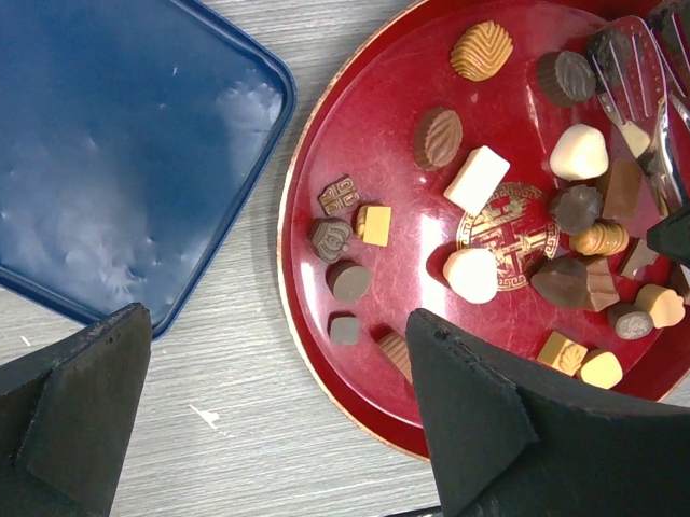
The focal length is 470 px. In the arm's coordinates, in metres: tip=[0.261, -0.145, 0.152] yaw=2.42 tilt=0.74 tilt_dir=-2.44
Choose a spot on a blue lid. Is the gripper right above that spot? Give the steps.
Blue lid: pixel (80, 121)
Where the gripper would land: (251, 258)
Error right in the image ≈ -0.095 m
Error up in the image ≈ 0.079 m
Image right, in the arm's axes = (cos(yaw), sin(yaw)) = (cos(2.42), sin(2.42)) = (-0.751, 0.661)
Image up, in the arm's axes = (-sin(yaw), cos(yaw)) = (-0.661, -0.751)
Move = error right × image right + error up × image up = -0.095 × (-0.751, 0.661) + 0.079 × (-0.661, -0.751) = (0.019, -0.122) m
Target = tip + move = (0.261, -0.145) + (0.019, -0.122) = (0.280, -0.267) m
Length of the move = √(0.019² + (-0.122)²) = 0.123 m
Lined up (within 0.02 m)? 0.123 ≥ 0.02, so no
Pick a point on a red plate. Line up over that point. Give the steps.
Red plate: pixel (397, 80)
Where the gripper would land: (251, 258)
Error right in the image ≈ 0.085 m
Error up in the image ≈ 0.104 m
Image right, in the arm's axes = (cos(yaw), sin(yaw)) = (cos(2.42), sin(2.42)) = (-0.751, 0.661)
Image up, in the arm's axes = (-sin(yaw), cos(yaw)) = (-0.661, -0.751)
Move = error right × image right + error up × image up = 0.085 × (-0.751, 0.661) + 0.104 × (-0.661, -0.751) = (-0.133, -0.022) m
Target = tip + move = (0.261, -0.145) + (-0.133, -0.022) = (0.128, -0.167) m
Length of the move = √((-0.133)² + (-0.022)²) = 0.135 m
Lined up to begin with (within 0.02 m)? 0.135 ≥ 0.02, so no
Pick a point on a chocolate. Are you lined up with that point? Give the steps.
Chocolate: pixel (575, 207)
Where the gripper would land: (251, 258)
Error right in the image ≈ 0.193 m
Error up in the image ≈ 0.031 m
Image right, in the arm's axes = (cos(yaw), sin(yaw)) = (cos(2.42), sin(2.42)) = (-0.751, 0.661)
Image up, in the arm's axes = (-sin(yaw), cos(yaw)) = (-0.661, -0.751)
Move = error right × image right + error up × image up = 0.193 × (-0.751, 0.661) + 0.031 × (-0.661, -0.751) = (-0.165, 0.104) m
Target = tip + move = (0.261, -0.145) + (-0.165, 0.104) = (0.096, -0.041) m
Length of the move = √((-0.165)² + 0.104²) = 0.195 m
Lined up (within 0.02 m)? 0.195 ≥ 0.02, so no
